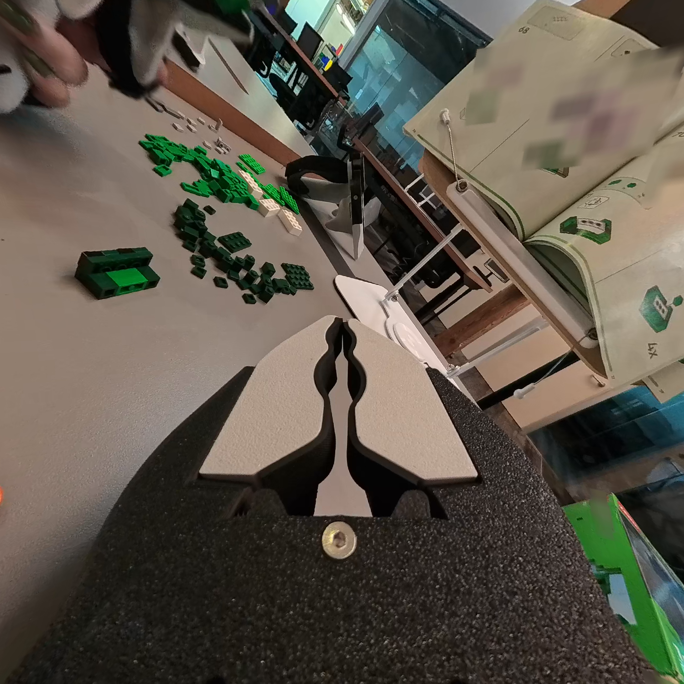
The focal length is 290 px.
[request] Find the depth of the surface at (x=87, y=283). Round it. Use a full sentence.
[reply] Measured from the camera, the surface at (x=87, y=283) is 14 centimetres away.
[request] What distance is the surface at (x=386, y=353) from the camera at? Round it. Use a full sentence.
[reply] Relative to the camera, the surface at (x=386, y=353) sits at a depth of 10 centimetres.
[request] From the camera's point of view, is the surface at (x=599, y=386) more than 600 centimetres away? Write 1 for yes and 0 for no.
[reply] 0
[request] 6 centimetres: is the surface at (x=54, y=213) farther than that from the camera? Write 1 for yes and 0 for no.
[reply] 1
[request] The surface at (x=423, y=352) to the surface at (x=217, y=162), how far? Round it. Use a full sentence.
[reply] In the real scene, the surface at (x=423, y=352) and the surface at (x=217, y=162) are separated by 32 centimetres, point to point.
[request] How far does the surface at (x=87, y=283) sit from the surface at (x=54, y=213)? Round it. Use a full sentence.
[reply] A string stretched from the surface at (x=54, y=213) to the surface at (x=87, y=283) would measure 5 centimetres.
[request] What's the camera depth reading for the surface at (x=217, y=162)? Round it. Use a full sentence.
[reply] Measured from the camera, the surface at (x=217, y=162) is 29 centimetres away.
